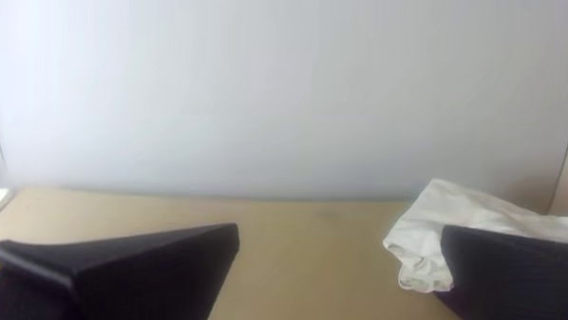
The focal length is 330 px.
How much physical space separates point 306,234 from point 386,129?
27.1 centimetres

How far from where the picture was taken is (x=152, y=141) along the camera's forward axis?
73.5cm

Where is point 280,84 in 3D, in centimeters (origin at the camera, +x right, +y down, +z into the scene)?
(-0.9, -14.5, 62.6)

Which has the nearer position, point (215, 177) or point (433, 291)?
point (433, 291)

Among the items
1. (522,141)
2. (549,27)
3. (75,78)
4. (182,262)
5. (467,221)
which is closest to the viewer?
(182,262)

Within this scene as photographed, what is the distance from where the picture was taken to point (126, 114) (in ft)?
2.338

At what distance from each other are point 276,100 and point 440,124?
33.9 cm

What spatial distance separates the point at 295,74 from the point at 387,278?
1.316 ft

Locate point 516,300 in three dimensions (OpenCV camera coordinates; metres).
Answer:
(0.053, 0.035, 0.057)

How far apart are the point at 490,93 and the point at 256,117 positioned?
0.489 m

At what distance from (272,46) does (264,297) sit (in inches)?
17.19

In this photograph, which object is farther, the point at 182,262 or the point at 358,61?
the point at 358,61

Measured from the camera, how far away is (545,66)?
509 mm

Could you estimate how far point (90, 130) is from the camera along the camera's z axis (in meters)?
0.755

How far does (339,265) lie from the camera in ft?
1.521

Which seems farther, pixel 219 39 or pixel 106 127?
pixel 106 127

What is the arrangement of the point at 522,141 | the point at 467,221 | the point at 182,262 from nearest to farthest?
the point at 182,262 → the point at 467,221 → the point at 522,141

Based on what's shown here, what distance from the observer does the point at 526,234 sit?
0.973 feet

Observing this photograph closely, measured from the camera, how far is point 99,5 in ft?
1.958

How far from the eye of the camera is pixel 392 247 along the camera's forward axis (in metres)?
0.387

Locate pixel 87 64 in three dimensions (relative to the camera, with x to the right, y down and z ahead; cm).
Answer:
(-49.0, -22.2, 66.9)

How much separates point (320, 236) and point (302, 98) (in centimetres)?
27.1

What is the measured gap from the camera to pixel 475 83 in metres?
0.559
